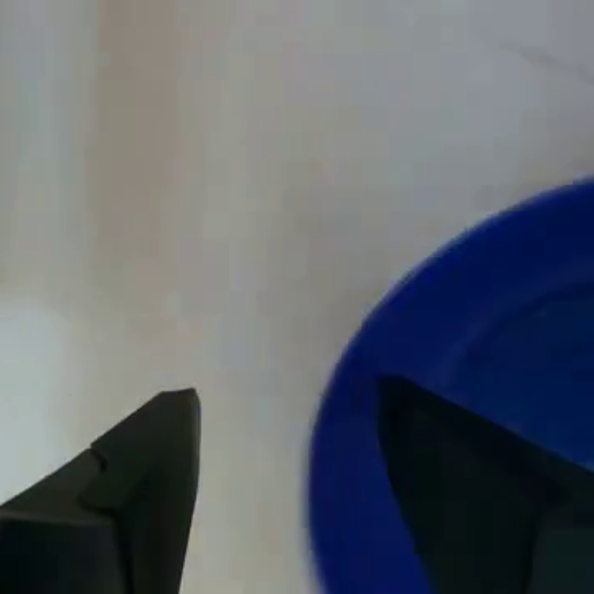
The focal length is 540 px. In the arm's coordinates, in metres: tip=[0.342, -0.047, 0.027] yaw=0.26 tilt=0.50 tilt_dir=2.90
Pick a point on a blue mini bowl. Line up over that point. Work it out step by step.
Blue mini bowl: at (560, 380)
Going straight down, the gripper lands at: (332, 359)
Gap right in the image ≈ 0.052 m
Gap up in the image ≈ 0.001 m
Image right, in the arm's axes = (cos(yaw), sin(yaw)) = (cos(0.26), sin(0.26)) = (0.966, 0.257)
Image up, in the arm's axes = (-sin(yaw), cos(yaw)) = (-0.257, 0.966)
Move = gap right × image right + gap up × image up = 0.052 × (0.966, 0.257) + 0.001 × (-0.257, 0.966) = (0.050, 0.014) m
Target = tip + move = (0.342, -0.047) + (0.050, 0.014) = (0.392, -0.033) m
Distance to move = √(0.050² + 0.014²) = 0.052 m
Lined up before moving (within 0.02 m)? 0.052 ≥ 0.02, so no
